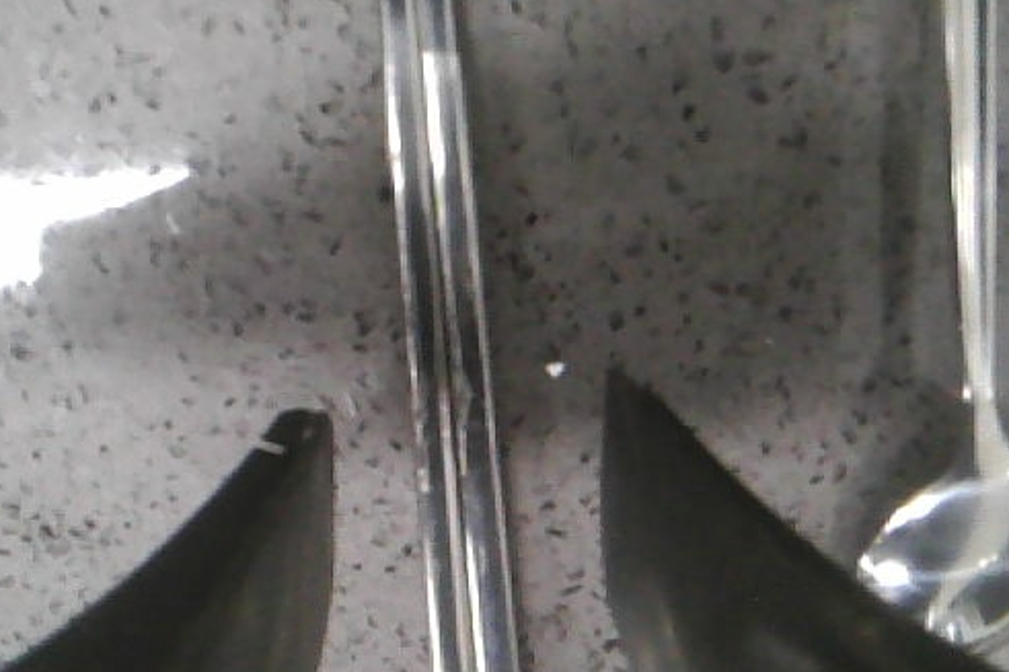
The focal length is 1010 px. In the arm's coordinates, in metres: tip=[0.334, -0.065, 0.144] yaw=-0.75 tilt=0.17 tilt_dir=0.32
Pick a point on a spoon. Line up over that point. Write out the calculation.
Spoon: pixel (970, 557)
Where the gripper would land: (461, 379)
Gap right in the image ≈ 0.077 m
Gap up in the image ≈ -0.032 m
Image right, in the arm's axes = (cos(yaw), sin(yaw)) = (cos(-0.75), sin(-0.75)) = (0.732, -0.682)
Image up, in the arm's axes = (-sin(yaw), cos(yaw)) = (0.682, 0.732)
Move = gap right · image right + gap up · image up = 0.077 · (0.732, -0.682) + (-0.032) · (0.682, 0.732) = (0.035, -0.076) m
New position = tip + move = (0.334, -0.065) + (0.035, -0.076) = (0.369, -0.141) m
Length of the move = √(0.035² + (-0.076)²) = 0.084 m
Lined up before the move (within 0.02 m)? 0.084 ≥ 0.02, so no
